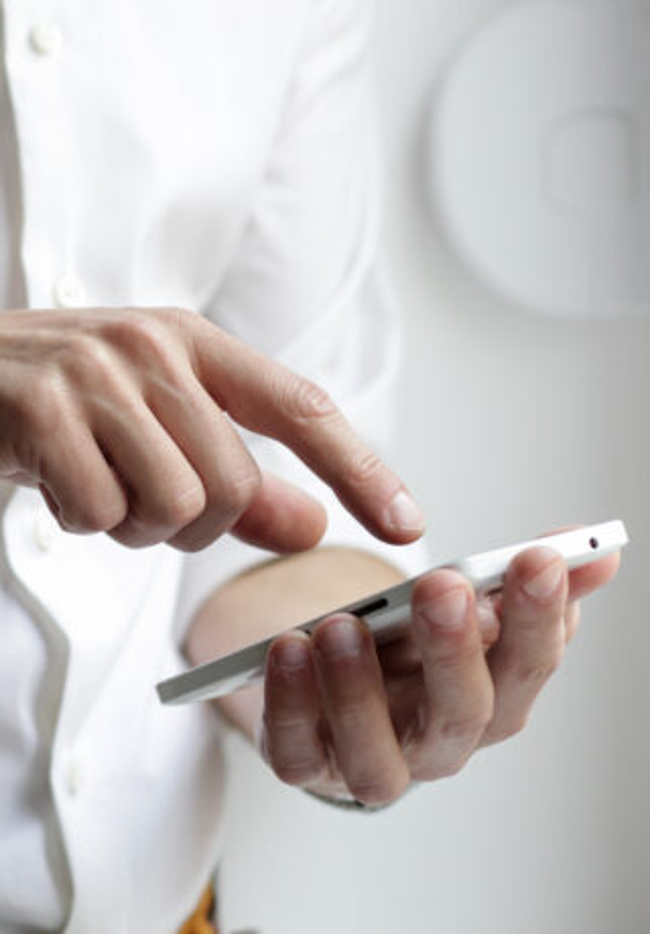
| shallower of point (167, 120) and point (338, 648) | point (338, 648) |
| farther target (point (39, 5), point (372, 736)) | point (39, 5) |
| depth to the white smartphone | 532 mm |
